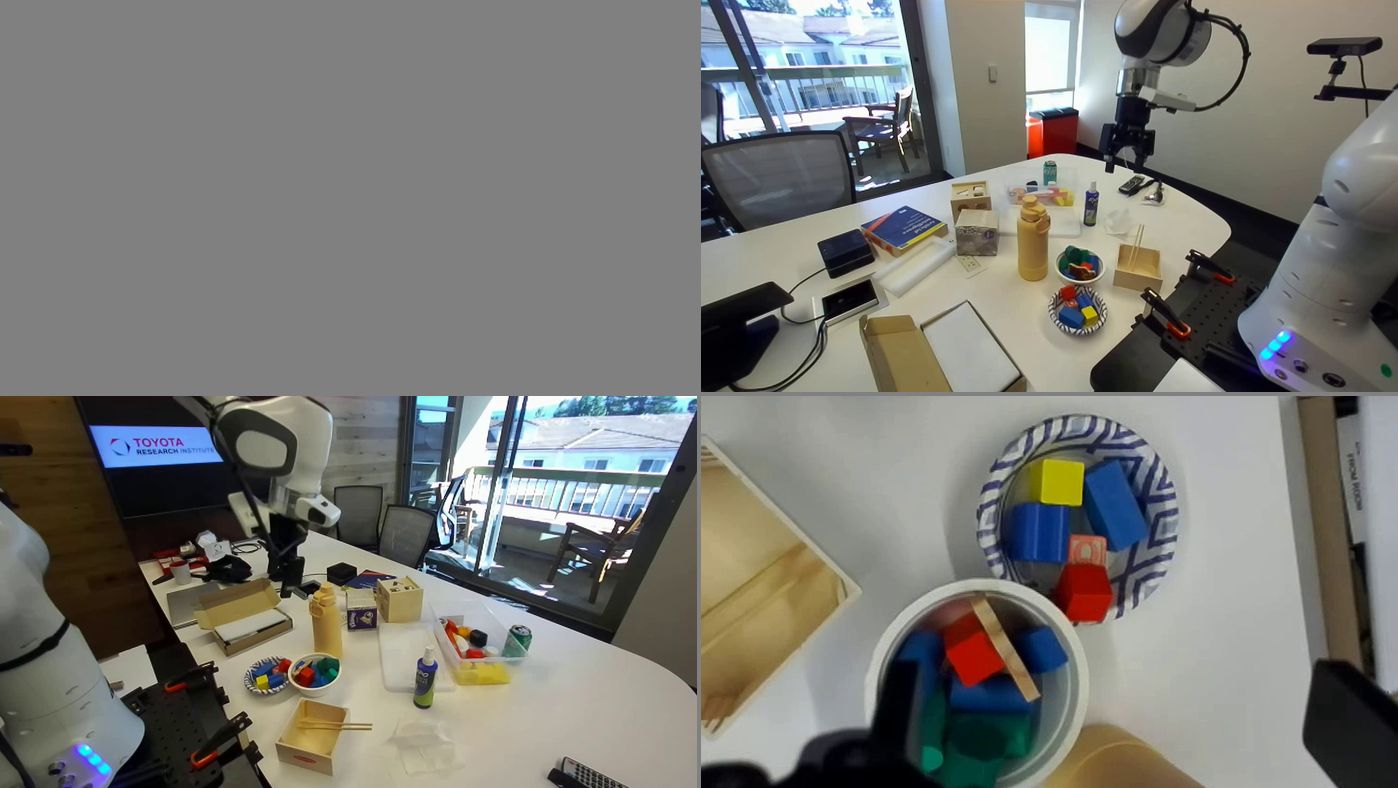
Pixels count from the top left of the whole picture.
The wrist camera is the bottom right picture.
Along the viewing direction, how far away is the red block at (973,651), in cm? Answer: Looks like 46 centimetres.
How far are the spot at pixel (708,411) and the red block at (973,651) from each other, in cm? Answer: I'd say 24 centimetres.
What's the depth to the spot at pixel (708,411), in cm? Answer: Its depth is about 46 centimetres.
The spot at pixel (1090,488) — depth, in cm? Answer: It's about 51 centimetres away.
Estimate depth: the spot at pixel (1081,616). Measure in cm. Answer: I'd estimate 51 centimetres.
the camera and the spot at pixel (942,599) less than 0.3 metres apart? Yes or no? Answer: No
